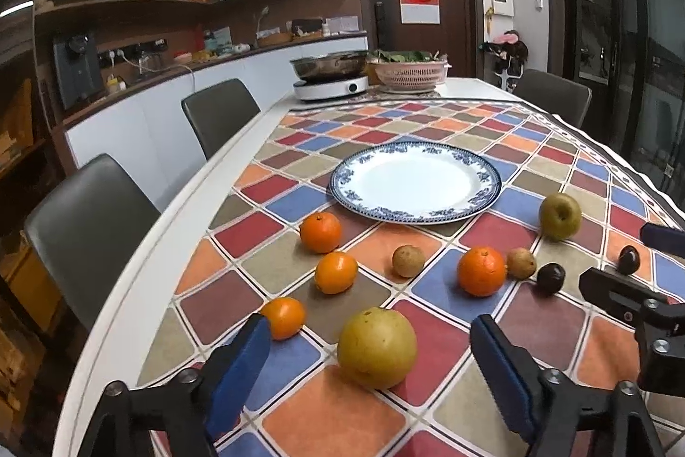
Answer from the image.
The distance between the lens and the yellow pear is 0.15 meters.
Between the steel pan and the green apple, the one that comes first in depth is the green apple.
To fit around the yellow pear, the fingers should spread 0.05 meters.
